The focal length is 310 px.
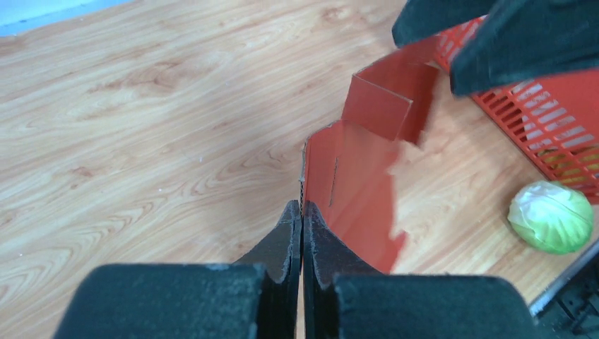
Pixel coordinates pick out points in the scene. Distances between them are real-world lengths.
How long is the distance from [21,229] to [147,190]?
0.14 m

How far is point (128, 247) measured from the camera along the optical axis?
0.37 metres

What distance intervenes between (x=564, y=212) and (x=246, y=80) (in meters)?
0.47

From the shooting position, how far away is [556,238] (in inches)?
15.61

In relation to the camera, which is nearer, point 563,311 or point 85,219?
point 85,219

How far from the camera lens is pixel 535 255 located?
0.46 meters

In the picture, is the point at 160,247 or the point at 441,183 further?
the point at 441,183

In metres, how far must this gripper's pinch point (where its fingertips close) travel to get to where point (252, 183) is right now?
0.28

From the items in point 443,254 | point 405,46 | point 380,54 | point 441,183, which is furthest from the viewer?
point 380,54

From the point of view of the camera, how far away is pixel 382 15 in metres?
0.56

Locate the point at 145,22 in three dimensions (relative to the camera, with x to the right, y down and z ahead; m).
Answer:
(-0.249, -0.233, 0.471)

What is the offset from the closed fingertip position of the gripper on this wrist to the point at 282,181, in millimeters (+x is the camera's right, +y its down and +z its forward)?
(-30, -5, 278)

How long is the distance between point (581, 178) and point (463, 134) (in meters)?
0.17

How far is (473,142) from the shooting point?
502 millimetres

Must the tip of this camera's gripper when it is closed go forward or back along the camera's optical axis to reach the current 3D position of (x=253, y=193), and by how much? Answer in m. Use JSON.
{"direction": "forward", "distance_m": 0.265}

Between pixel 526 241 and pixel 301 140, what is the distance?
35.8 cm

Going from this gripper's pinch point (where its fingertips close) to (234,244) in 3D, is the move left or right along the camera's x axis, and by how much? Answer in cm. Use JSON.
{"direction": "left", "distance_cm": 8.8}

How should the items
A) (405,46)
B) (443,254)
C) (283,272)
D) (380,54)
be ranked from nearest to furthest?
(283,272) < (405,46) < (443,254) < (380,54)

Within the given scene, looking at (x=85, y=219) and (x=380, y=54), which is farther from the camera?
(x=380, y=54)

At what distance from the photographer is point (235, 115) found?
17.58 inches

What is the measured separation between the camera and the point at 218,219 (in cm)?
39.6

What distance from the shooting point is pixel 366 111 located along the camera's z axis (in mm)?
148

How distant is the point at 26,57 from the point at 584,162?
2.632ft

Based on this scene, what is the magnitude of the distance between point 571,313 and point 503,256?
0.377 ft

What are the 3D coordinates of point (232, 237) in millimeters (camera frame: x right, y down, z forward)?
(-94, 84, 392)

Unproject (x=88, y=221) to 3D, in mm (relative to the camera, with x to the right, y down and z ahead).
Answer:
(-265, 60, 370)

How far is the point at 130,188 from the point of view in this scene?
39.0 centimetres
